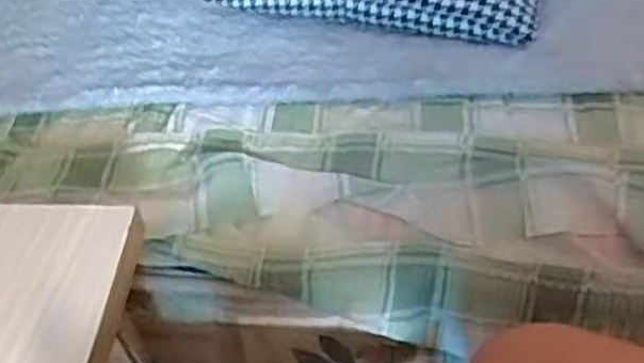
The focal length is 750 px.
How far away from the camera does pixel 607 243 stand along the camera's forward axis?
26.01 inches

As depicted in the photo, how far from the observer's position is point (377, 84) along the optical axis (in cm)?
82.6

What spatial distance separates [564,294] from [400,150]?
215mm

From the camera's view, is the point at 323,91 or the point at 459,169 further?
the point at 323,91

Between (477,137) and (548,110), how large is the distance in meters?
0.089

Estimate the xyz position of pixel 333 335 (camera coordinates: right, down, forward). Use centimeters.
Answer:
(1.4, 16.0, 79.3)

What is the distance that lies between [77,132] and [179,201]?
0.174 m

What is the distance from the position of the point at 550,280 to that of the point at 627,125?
19.4cm

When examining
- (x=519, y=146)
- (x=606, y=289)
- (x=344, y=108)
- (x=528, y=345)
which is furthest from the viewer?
(x=344, y=108)

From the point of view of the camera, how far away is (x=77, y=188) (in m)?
0.784

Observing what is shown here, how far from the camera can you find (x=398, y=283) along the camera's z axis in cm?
70.0

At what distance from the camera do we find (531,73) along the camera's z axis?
31.81 inches

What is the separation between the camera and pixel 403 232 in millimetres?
703

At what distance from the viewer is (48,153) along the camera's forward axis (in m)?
0.836

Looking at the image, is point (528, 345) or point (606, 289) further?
point (606, 289)

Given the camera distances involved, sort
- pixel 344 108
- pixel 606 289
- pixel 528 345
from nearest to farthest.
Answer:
1. pixel 528 345
2. pixel 606 289
3. pixel 344 108

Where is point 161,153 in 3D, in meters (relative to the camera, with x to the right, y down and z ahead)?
(-0.165, -0.030, 0.803)

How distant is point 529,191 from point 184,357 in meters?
0.409

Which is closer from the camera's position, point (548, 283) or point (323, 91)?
point (548, 283)

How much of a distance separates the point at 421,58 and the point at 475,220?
0.238 m

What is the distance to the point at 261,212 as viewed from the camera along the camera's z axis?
2.430 feet

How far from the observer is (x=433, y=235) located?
69.7cm

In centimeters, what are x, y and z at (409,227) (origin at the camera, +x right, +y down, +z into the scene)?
(8.4, 4.3, 70.3)
